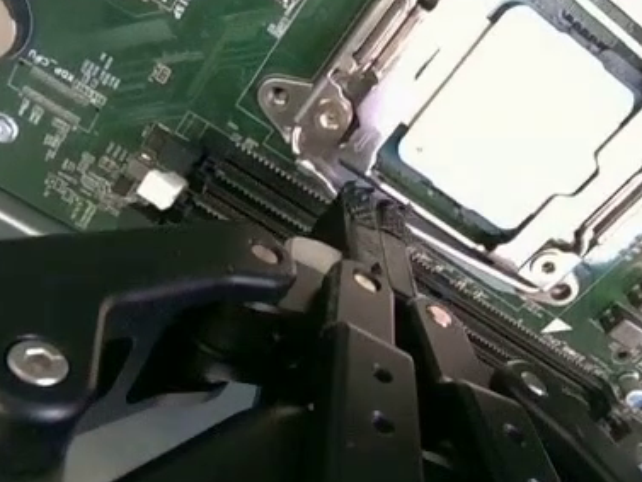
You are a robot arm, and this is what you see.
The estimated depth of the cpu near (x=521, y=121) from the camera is 15.6cm.
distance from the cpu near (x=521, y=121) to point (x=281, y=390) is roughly 8.8cm
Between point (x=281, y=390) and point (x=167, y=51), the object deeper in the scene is point (x=167, y=51).
